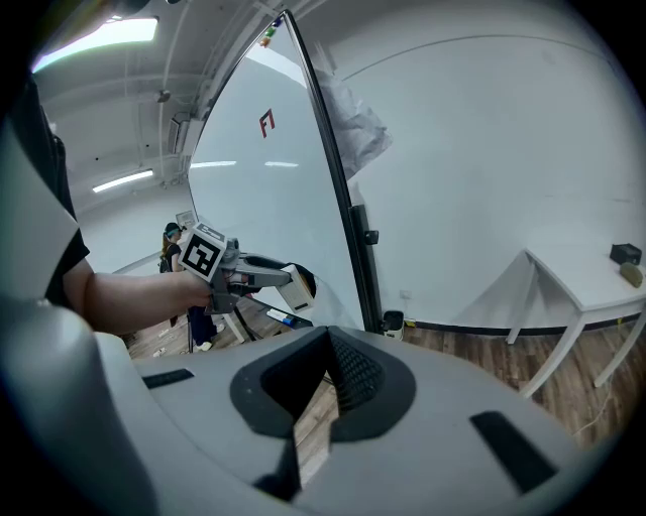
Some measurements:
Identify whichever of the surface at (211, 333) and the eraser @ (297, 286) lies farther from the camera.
the surface at (211, 333)
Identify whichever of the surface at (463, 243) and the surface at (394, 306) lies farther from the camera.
the surface at (394, 306)
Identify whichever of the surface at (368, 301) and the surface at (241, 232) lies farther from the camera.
the surface at (241, 232)
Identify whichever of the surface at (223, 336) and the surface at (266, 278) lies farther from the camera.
the surface at (223, 336)
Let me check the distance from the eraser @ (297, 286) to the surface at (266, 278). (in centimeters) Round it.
7cm
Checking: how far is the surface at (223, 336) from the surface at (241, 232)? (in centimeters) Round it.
200cm
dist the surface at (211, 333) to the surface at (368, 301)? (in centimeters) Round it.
240cm
